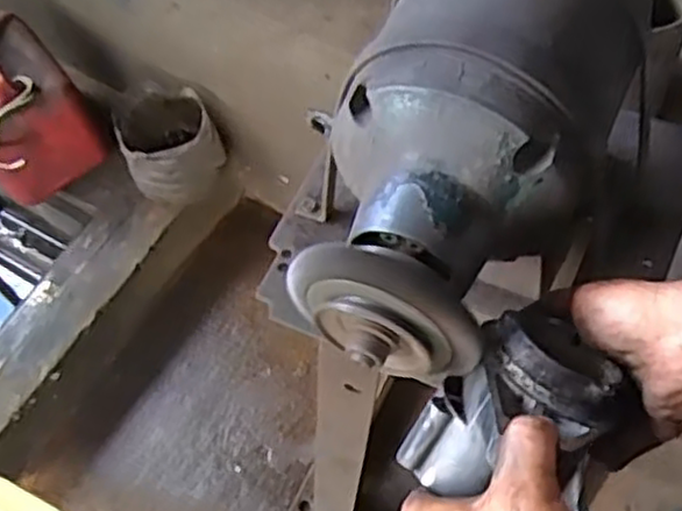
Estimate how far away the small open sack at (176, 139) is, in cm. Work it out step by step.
Endpoints: (183, 88), (183, 206)
True size ≈ 20.6 cm
Apparent size = 206 - 88 = 118 px
Focal length ≈ 790 px
Depth = focal length × true size / apparent size = 790 × 20.6 / 118 = 137.9 cm
